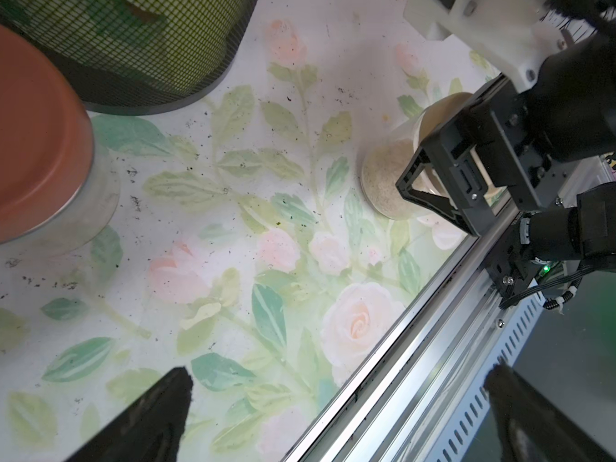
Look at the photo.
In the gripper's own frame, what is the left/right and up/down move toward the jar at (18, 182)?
12.4 centimetres left, then 4.5 centimetres up
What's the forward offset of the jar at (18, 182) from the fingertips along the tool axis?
4.6 centimetres
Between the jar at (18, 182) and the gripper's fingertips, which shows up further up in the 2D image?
the jar at (18, 182)
